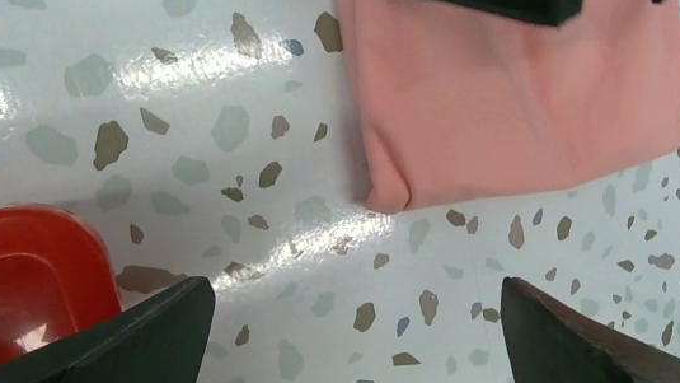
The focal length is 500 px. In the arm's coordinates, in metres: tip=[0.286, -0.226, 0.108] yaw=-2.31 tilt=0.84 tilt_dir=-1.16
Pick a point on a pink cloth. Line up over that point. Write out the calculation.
Pink cloth: at (482, 104)
Spot straight below the gripper: (276, 237)
Offset right in the picture ≈ 0.099 m
Offset up in the picture ≈ 0.064 m
Picture right, in the arm's axes = (cos(yaw), sin(yaw)) = (cos(-2.31), sin(-2.31)) = (-0.674, -0.739)
Picture up, in the arm's axes = (-sin(yaw), cos(yaw)) = (0.739, -0.674)
Move = offset right × picture right + offset up × picture up = 0.099 × (-0.674, -0.739) + 0.064 × (0.739, -0.674) = (-0.019, -0.116) m
Target = tip + move = (0.286, -0.226) + (-0.019, -0.116) = (0.267, -0.342) m
Length of the move = √((-0.019)² + (-0.116)²) = 0.118 m
Lined up before moving (within 0.02 m)? 0.118 ≥ 0.02, so no
